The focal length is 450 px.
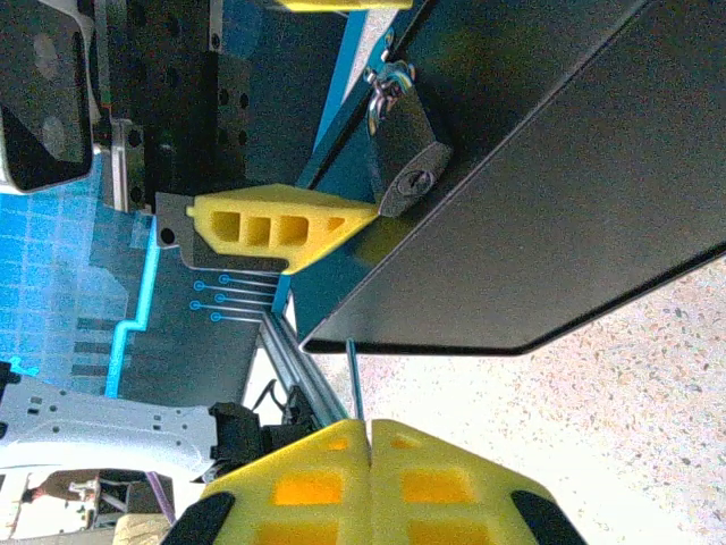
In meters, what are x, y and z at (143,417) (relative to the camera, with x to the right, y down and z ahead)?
(-0.227, 0.144, 0.453)

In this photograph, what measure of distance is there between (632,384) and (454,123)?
198 mm

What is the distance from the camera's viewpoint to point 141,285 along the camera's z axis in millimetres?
720

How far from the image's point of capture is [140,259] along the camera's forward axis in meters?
0.705

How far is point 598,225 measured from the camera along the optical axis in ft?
0.548

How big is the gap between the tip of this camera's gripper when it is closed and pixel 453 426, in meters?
0.294

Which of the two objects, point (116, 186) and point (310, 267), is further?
point (310, 267)

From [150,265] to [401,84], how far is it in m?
0.669

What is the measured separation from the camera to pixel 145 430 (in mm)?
445

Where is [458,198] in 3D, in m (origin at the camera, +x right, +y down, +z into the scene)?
(0.029, -0.024, 0.135)

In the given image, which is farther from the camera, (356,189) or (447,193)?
(356,189)

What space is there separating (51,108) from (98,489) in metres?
5.911

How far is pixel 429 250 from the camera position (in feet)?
0.517

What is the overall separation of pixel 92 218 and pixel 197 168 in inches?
22.94

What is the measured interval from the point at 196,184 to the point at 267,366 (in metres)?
0.642

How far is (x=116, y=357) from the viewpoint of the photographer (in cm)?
74.4

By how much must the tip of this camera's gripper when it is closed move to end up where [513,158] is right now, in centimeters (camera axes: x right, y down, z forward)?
(4.0, -6.8, 3.1)

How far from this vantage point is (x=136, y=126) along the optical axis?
0.505 feet

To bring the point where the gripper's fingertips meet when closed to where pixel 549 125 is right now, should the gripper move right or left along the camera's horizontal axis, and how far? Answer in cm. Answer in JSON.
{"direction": "right", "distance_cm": 4.7}

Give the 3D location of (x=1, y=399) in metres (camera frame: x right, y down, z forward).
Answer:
(-0.302, 0.101, 0.366)

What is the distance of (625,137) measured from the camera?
12.5 centimetres

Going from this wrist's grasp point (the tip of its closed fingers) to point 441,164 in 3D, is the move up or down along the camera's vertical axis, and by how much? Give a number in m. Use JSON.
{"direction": "up", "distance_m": 0.069}

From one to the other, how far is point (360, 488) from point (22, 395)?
0.436 meters

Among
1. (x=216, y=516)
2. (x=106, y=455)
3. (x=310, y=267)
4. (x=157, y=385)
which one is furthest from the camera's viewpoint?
(x=157, y=385)

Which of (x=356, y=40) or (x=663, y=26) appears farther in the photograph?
(x=356, y=40)

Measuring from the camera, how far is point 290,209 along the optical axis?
0.153 m

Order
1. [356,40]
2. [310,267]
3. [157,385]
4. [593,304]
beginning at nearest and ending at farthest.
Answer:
[310,267] → [593,304] → [356,40] → [157,385]
